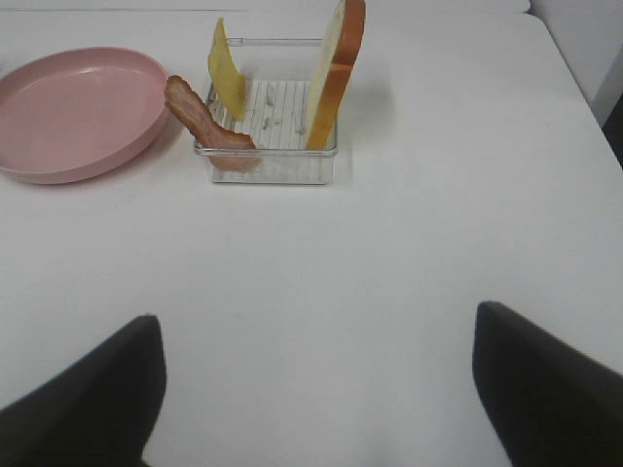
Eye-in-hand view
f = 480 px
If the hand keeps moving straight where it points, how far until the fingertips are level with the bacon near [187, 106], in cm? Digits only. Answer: 34.2
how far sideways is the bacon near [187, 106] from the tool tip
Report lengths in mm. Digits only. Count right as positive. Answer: -103
